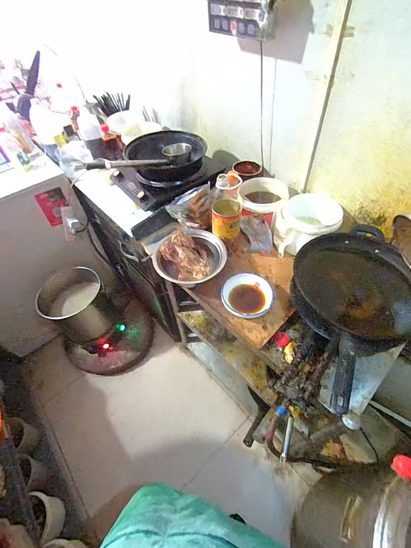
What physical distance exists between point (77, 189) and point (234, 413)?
4.629 ft

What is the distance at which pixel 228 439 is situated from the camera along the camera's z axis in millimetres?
1293

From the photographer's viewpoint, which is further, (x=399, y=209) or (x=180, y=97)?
(x=180, y=97)

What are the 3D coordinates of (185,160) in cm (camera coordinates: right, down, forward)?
(-8.1, -46.7, 104.2)

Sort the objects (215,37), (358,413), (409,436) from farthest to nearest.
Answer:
(409,436) > (215,37) > (358,413)

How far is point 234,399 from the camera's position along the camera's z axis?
140.1 cm

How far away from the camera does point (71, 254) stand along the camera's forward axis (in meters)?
1.398

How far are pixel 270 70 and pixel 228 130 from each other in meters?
0.311

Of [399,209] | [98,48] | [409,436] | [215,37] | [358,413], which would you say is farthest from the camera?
[98,48]

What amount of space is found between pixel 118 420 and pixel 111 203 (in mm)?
1164

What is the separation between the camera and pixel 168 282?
1096 mm

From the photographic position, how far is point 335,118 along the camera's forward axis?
0.751 metres

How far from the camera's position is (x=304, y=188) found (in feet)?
3.157

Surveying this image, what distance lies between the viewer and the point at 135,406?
1.446 meters

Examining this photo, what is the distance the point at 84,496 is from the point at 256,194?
1.553m

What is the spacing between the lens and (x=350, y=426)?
59.7cm

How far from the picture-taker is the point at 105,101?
139.6 centimetres

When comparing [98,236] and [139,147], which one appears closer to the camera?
[139,147]

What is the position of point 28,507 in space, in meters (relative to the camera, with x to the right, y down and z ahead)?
(-0.652, 0.861, 0.930)

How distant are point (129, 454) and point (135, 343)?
570 millimetres

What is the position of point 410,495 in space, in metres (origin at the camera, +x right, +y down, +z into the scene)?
(0.399, 0.430, 0.491)

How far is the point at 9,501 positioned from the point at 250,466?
0.973 meters

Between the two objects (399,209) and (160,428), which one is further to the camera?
(160,428)
